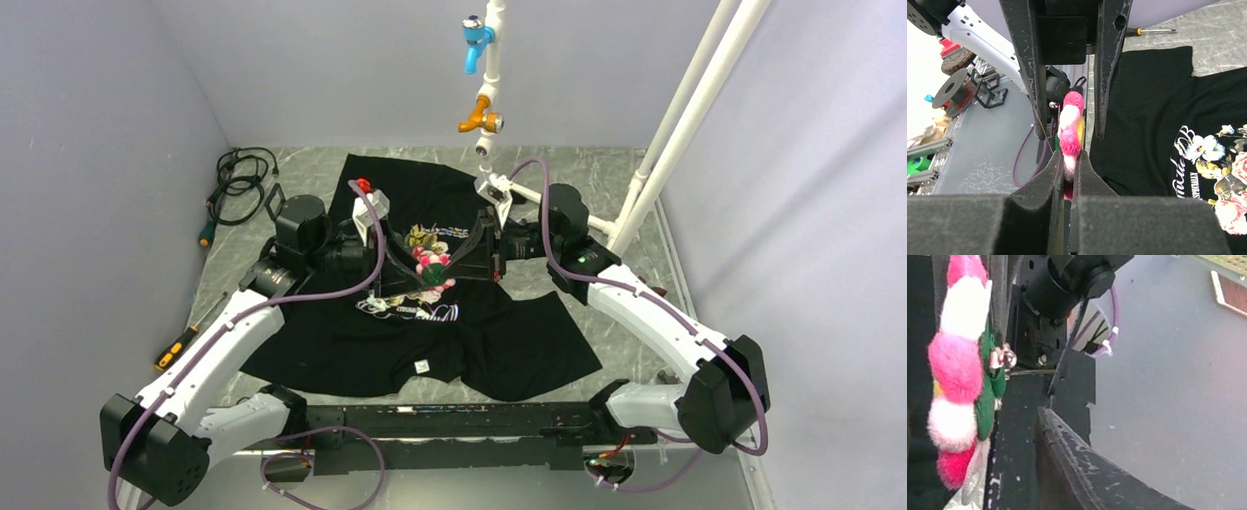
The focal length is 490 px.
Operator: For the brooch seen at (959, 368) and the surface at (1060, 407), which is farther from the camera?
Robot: the surface at (1060, 407)
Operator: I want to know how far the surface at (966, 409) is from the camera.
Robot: approx. 115 mm
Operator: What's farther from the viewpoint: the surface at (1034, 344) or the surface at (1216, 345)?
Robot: the surface at (1216, 345)
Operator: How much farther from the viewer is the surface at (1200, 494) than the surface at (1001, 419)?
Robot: approx. 120 mm
